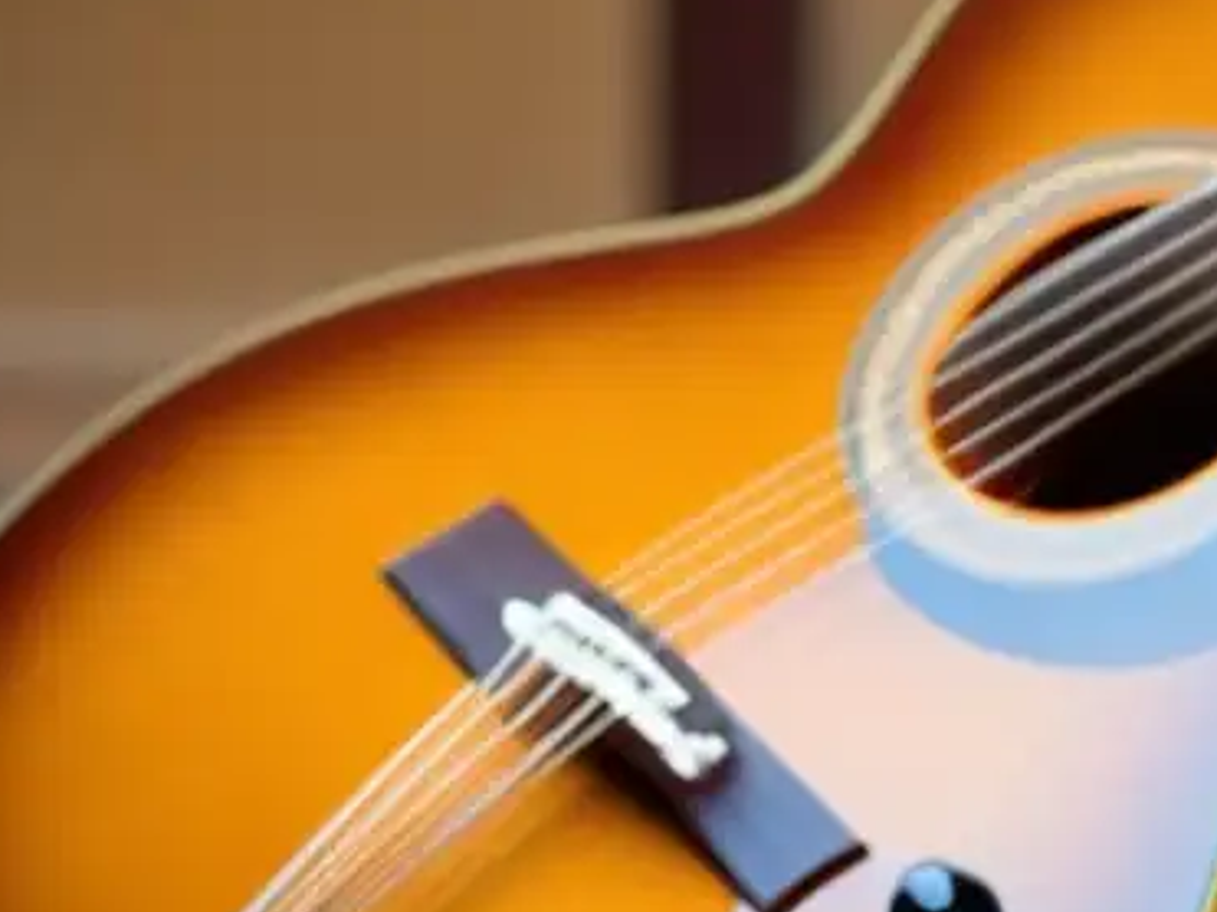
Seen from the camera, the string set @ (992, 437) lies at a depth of 166 centimeters.
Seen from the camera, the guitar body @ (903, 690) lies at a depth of 159 centimeters.
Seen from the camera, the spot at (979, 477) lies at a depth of 165 centimeters.
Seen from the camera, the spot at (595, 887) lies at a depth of 156 centimeters.
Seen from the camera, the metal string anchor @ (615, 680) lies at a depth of 158 centimeters.
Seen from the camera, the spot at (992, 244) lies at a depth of 171 centimeters.
